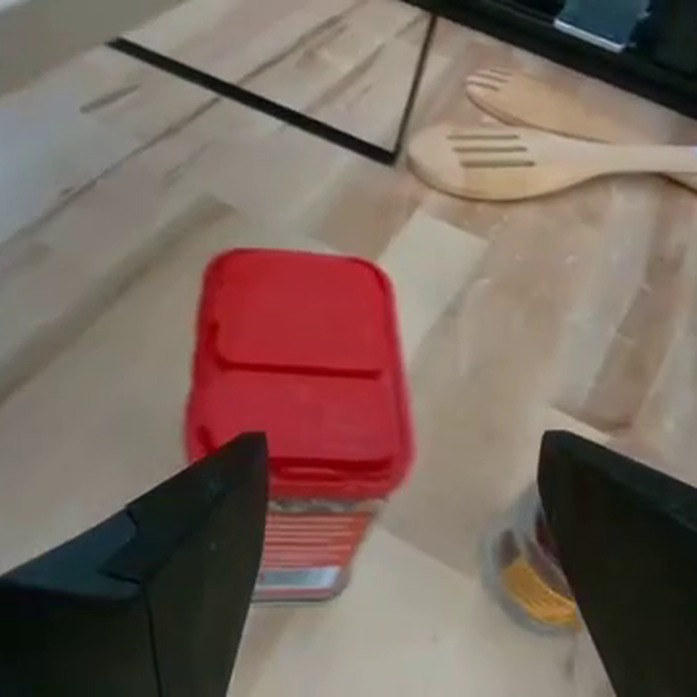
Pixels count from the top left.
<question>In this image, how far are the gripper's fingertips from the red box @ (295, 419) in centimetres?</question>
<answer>3.1</answer>
